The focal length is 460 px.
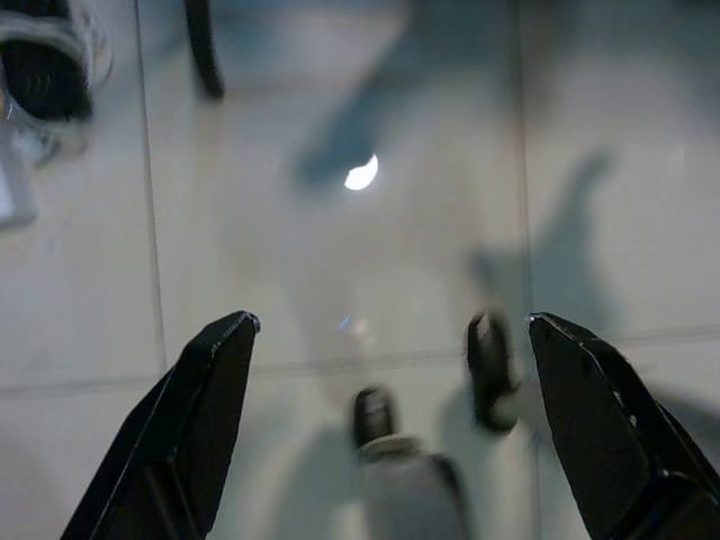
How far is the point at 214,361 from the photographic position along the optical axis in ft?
0.278

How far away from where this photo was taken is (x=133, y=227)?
0.610 meters

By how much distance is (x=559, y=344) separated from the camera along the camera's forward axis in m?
0.099

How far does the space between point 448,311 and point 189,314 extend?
362 millimetres

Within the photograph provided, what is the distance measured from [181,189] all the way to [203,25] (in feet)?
0.673

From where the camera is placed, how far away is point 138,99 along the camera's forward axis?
1.963 ft

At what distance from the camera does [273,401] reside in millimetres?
644

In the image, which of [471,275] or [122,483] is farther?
[471,275]

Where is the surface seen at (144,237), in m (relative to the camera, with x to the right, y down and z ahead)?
(-0.296, -0.042, 0.613)

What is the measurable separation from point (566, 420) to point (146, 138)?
0.641 m

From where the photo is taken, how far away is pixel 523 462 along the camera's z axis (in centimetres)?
68.7

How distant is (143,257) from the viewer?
0.615 metres

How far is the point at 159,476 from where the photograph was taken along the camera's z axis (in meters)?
0.068

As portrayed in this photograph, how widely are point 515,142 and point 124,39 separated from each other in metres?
0.559

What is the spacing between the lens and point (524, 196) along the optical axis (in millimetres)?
679

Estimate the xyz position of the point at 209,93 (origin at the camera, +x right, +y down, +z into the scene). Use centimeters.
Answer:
(-20.6, -23.3, 60.7)

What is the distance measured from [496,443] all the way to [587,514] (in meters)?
0.654

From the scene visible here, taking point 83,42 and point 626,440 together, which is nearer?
point 626,440

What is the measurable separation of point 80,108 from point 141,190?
0.388 feet

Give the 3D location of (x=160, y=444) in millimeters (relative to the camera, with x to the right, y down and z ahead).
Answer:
(-31, 27, 69)

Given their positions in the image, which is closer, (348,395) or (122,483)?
(122,483)
